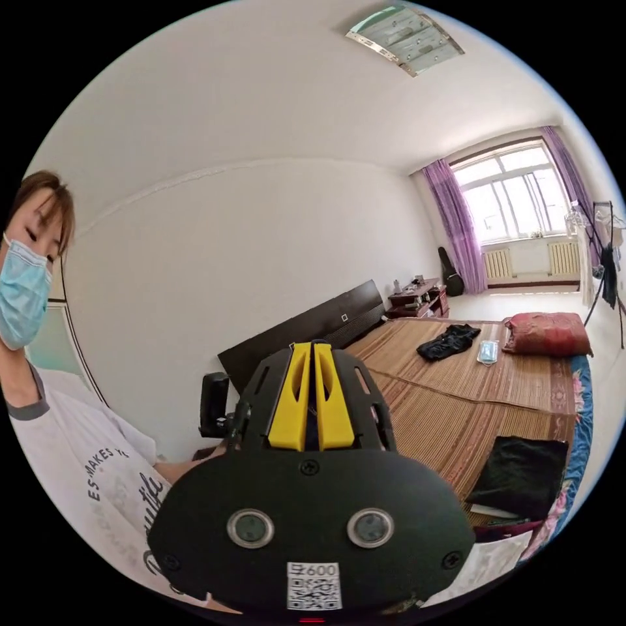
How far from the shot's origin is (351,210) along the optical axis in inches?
112.22

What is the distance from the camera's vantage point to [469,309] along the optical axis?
2937 mm

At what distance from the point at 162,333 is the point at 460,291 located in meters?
5.88

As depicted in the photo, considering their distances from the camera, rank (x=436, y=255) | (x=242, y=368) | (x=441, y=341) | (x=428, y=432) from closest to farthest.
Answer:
(x=428, y=432)
(x=441, y=341)
(x=242, y=368)
(x=436, y=255)

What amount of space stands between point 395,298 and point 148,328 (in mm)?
3778

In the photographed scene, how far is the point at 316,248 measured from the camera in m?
2.60

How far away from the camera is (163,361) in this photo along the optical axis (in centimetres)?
179.5

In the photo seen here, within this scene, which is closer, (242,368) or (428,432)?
(428,432)

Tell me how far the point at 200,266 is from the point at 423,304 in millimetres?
3318

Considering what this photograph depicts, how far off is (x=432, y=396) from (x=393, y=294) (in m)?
2.47

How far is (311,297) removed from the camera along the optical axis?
259.6 cm

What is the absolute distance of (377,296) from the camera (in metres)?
3.05

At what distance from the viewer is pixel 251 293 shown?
7.379 feet

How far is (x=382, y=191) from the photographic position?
10.440 ft

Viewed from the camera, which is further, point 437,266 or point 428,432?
point 437,266

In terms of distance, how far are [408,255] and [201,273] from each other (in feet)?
12.49

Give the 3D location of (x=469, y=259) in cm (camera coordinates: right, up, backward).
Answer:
(372.8, 147.6, -338.1)

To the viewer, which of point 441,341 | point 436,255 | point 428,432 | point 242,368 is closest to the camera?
point 428,432

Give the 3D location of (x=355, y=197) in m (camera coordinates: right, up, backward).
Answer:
(0.749, 2.253, -2.886)

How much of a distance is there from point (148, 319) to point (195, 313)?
24.80 inches

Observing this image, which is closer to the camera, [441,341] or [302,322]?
[441,341]

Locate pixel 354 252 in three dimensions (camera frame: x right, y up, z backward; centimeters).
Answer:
(65.6, 112.7, -289.0)

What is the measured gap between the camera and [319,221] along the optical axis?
8.522 ft
